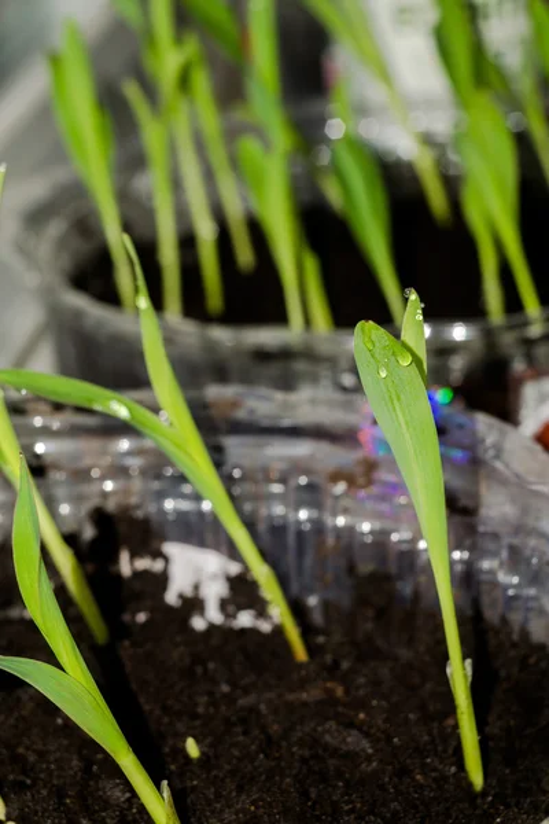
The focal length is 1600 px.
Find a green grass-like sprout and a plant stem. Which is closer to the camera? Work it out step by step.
Green grass-like sprout: pixel (420, 479), depth ≈ 24.8 cm
Plant stem: pixel (221, 162), depth ≈ 45.0 cm
Depths: 24.8 < 45.0
Closer to the camera: green grass-like sprout
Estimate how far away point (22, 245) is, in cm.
42.4
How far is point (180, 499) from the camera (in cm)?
33.5
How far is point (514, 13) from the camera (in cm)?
48.0
